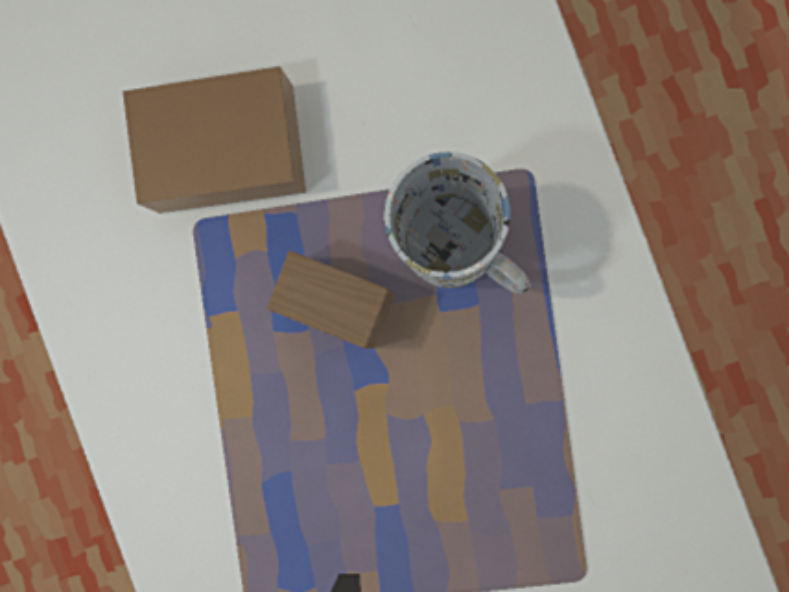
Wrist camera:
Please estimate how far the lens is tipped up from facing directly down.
8°
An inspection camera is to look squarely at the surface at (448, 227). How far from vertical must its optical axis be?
0°
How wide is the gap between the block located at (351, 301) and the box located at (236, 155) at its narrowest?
5.5 centimetres
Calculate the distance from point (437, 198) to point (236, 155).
16.2 centimetres
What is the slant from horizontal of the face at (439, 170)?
89°
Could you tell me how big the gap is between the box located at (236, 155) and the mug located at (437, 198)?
8.9 centimetres
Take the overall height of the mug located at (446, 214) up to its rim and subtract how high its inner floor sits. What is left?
9.9 centimetres
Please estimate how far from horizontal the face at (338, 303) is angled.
0°
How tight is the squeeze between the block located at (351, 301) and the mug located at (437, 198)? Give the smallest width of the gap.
2.3 centimetres
